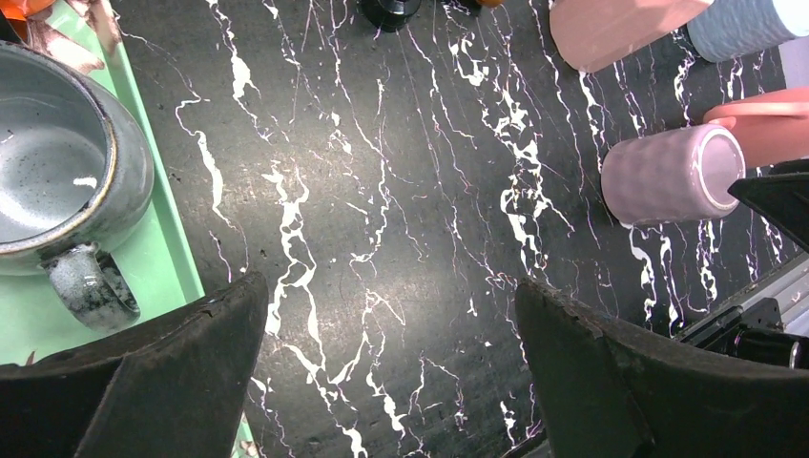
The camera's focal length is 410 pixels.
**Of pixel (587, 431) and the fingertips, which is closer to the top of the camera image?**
The fingertips are closer to the top edge than pixel (587, 431).

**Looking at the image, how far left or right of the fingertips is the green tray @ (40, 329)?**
My estimate is 19 centimetres left.

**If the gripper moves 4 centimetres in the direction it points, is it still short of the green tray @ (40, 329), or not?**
no

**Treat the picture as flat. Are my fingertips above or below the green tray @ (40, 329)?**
In the picture, the fingertips are above the green tray @ (40, 329).

